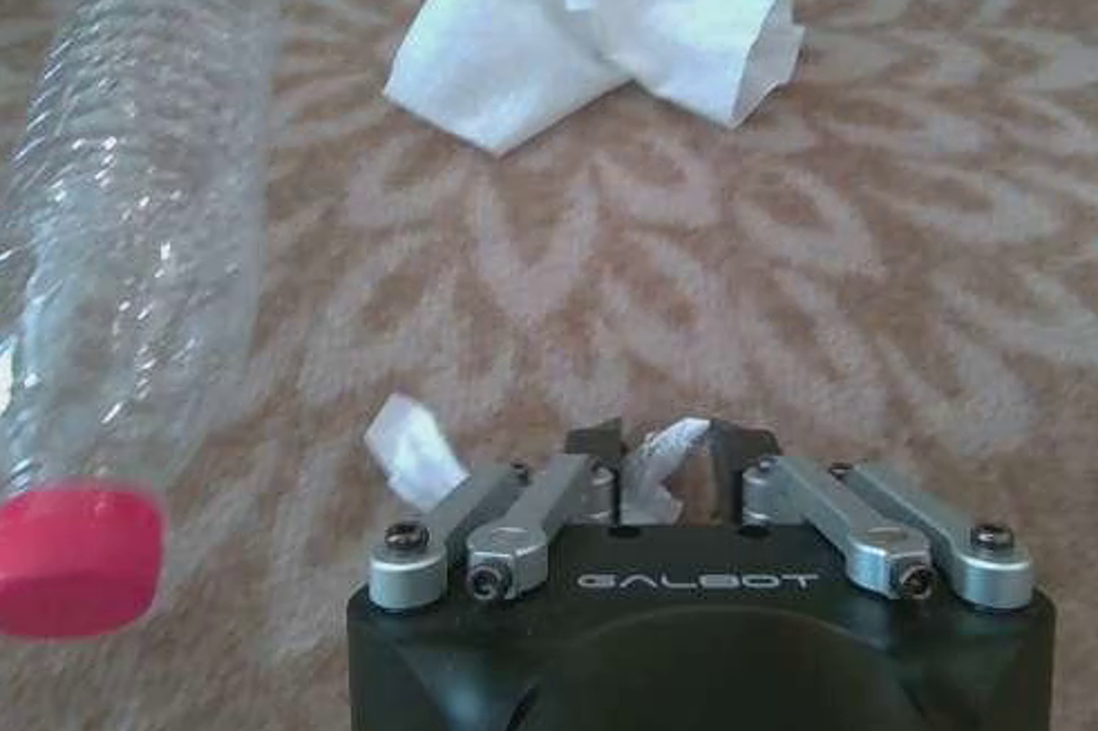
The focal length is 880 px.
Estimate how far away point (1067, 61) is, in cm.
34.8
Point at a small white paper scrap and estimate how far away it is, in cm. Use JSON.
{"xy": [667, 461], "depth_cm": 20.9}
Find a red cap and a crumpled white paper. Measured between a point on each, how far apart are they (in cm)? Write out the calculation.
Red cap: at (65, 562), depth ≈ 15.7 cm
Crumpled white paper: at (591, 21), depth ≈ 30.3 cm
Difference across the image ≈ 16.2 cm
Depth difference = 30.3 - 15.7 = 14.6 cm
Straight-line distance = √(difference across the image² + depth difference²) = √(16.2² + 14.6²) = 21.8 cm
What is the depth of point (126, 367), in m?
0.234
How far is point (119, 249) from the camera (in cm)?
26.0
